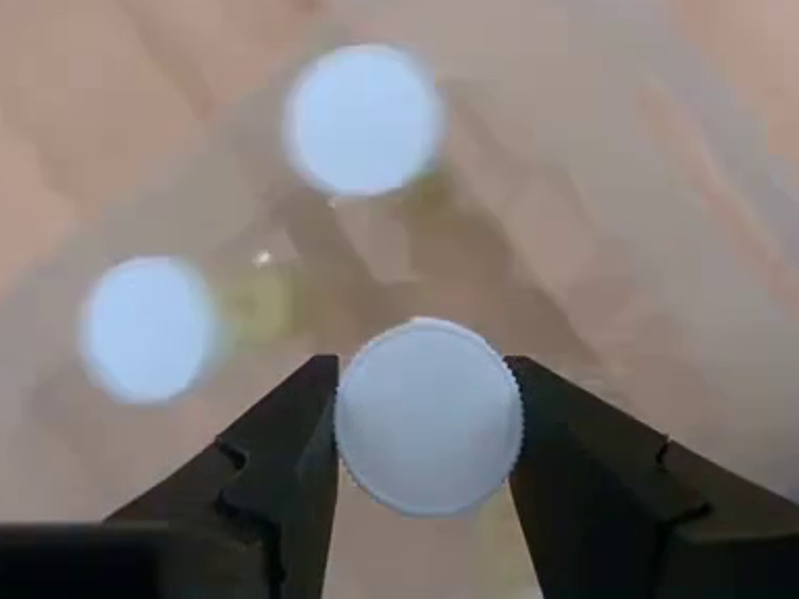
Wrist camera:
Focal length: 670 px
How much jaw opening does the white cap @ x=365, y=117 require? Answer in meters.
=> 0.03
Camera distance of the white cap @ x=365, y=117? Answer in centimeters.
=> 11
